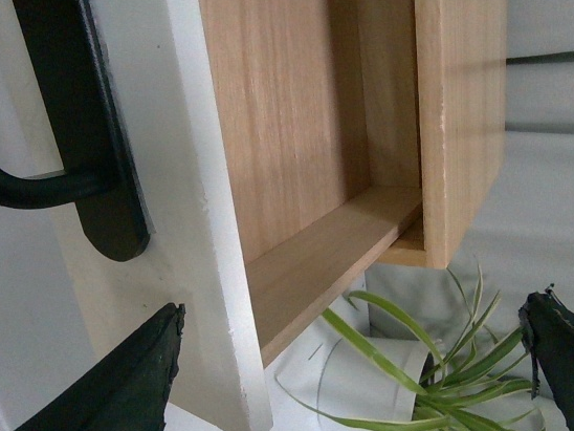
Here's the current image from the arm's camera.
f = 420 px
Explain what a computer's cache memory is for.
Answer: It keeps frequently used data close to the processor so it can be reached faster.
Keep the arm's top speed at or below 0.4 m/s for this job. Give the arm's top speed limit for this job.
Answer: 0.4 m/s
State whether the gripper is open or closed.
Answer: The gripper is open, with its two dark fingers well apart.
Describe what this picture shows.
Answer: A sideways view shows a white door or panel with a black handle, an open light-wood drawer or box, and a green leafy plant in a white pot, with dark gripper fingers at the edges.
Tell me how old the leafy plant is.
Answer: I can't tell the plant's age from a photo.
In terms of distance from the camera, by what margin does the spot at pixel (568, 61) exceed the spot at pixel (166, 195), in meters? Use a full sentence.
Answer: With the spot at pixel (166, 195) set to zero depth, the spot at pixel (568, 61) sits at 0.301 m.
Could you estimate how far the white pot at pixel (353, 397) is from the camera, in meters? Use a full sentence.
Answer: The estimated depth of the white pot at pixel (353, 397) from the camera is 0.501 m.
